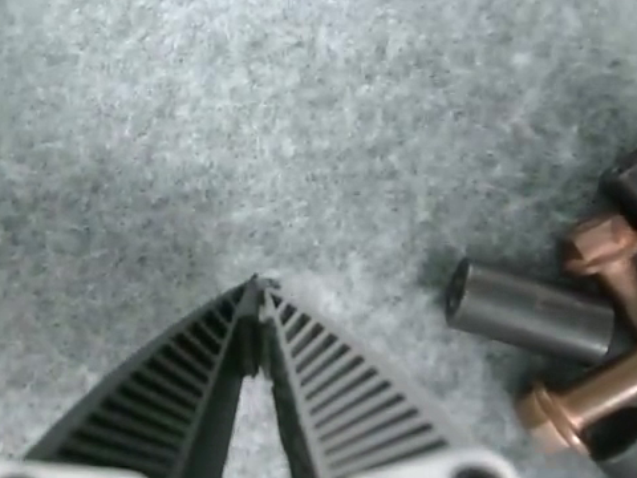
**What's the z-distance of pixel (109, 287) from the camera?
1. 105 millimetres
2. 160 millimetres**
2

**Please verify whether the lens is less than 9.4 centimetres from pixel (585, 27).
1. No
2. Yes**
1

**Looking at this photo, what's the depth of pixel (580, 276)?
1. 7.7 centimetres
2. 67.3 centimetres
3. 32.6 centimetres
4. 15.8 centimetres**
4

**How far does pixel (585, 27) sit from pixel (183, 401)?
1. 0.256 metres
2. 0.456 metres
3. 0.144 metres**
3

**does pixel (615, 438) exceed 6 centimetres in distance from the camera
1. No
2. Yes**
2

